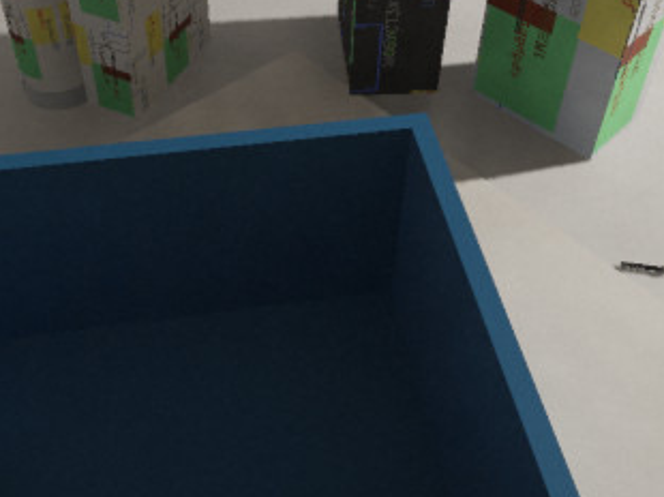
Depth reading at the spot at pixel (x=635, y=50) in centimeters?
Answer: About 52.4 centimeters
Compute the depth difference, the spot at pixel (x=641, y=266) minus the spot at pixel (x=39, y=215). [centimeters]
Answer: About 11.0 centimeters
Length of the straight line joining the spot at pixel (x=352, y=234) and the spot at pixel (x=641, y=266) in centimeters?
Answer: About 17.5 centimeters
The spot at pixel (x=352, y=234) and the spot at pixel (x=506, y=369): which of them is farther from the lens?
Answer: The spot at pixel (x=352, y=234)
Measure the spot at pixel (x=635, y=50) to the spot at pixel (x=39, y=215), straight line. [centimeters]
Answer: About 34.4 centimeters
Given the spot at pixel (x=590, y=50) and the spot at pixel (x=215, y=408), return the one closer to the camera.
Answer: The spot at pixel (x=215, y=408)
